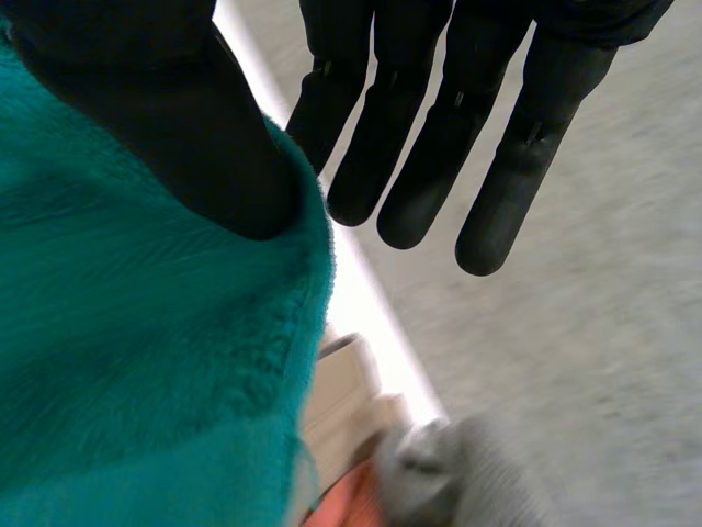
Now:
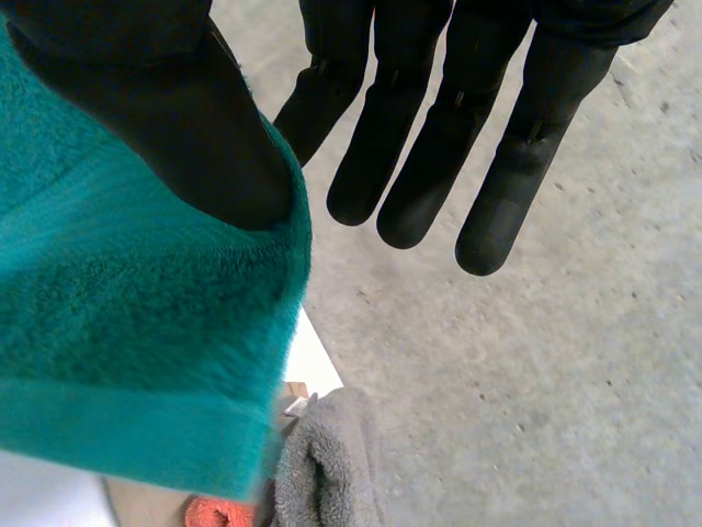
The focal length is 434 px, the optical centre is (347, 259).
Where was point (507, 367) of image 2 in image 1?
[650, 380]
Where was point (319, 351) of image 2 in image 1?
[404, 353]
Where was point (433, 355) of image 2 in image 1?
[549, 361]
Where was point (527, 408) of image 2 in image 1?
[676, 434]
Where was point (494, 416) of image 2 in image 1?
[628, 440]
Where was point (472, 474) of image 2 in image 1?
[594, 508]
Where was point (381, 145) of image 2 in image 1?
moved
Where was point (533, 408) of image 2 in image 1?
[686, 434]
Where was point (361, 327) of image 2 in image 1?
[456, 325]
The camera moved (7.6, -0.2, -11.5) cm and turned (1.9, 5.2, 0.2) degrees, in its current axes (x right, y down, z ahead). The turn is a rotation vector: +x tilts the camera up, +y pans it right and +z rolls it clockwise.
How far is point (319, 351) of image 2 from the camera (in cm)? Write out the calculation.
In image 1: (404, 353)
Lens distortion: small
Corrected for the turn = (404, 353) rotated by (-1.9, -5.2, -0.2) degrees = (365, 367)
Shift in x = 365 - 319 = 46 px
Pixels from centre = 365 - 347 = 18 px
Depth = (focal length * move right - pixels from centre * move ahead) / shift = (434 * 7.6 - 18 * (-11.5)) / 46 = (3298.4 - (-207)) / 46 = 3505.4 / 46 = 76.2 cm
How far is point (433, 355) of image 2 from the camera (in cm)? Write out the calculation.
In image 1: (549, 361)
Lens distortion: small
Corrected for the turn = (549, 361) rotated by (-1.9, -5.2, -0.2) degrees = (505, 372)
Shift in x = 505 - 433 = 72 px
Pixels from centre = 505 - 347 = 158 px
Depth = (focal length * move right - pixels from centre * move ahead) / shift = (434 * 7.6 - 158 * (-11.5)) / 72 = (3298.4 - (-1817)) / 72 = 5115.4 / 72 = 71.0 cm
